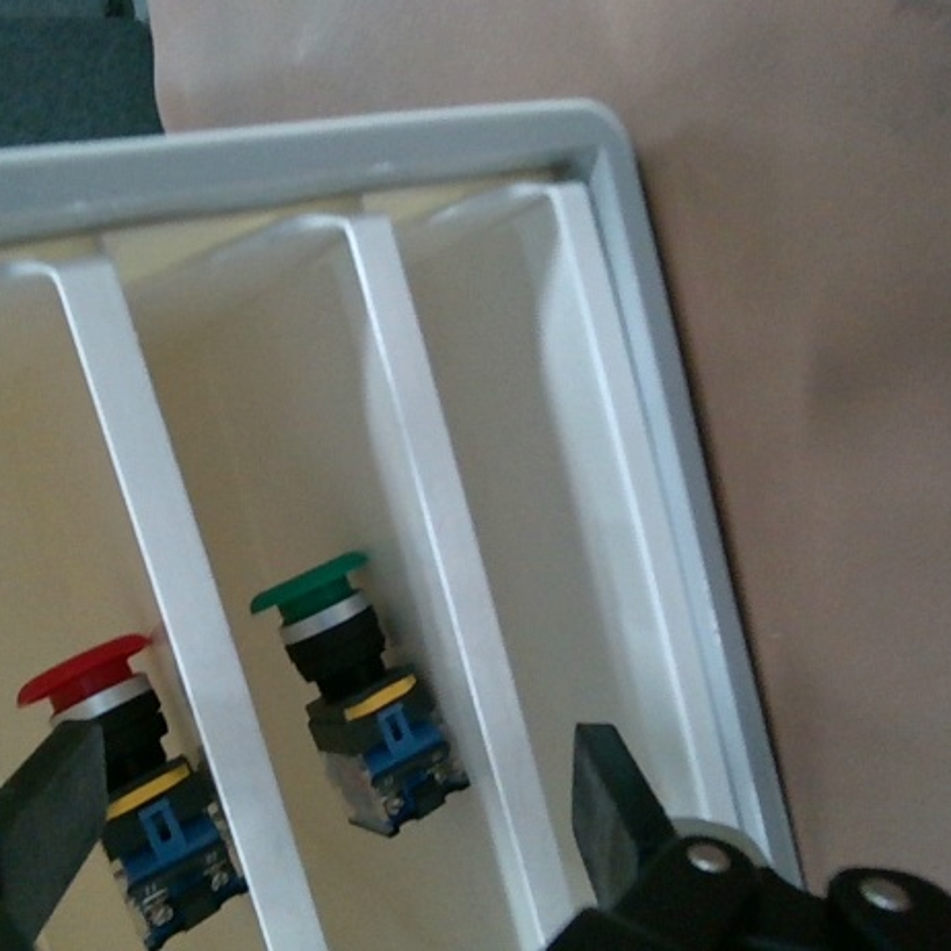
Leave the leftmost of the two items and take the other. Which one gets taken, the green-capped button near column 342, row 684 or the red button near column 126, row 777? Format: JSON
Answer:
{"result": "the green-capped button"}
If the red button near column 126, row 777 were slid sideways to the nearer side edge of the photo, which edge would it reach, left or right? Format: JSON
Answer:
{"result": "left"}
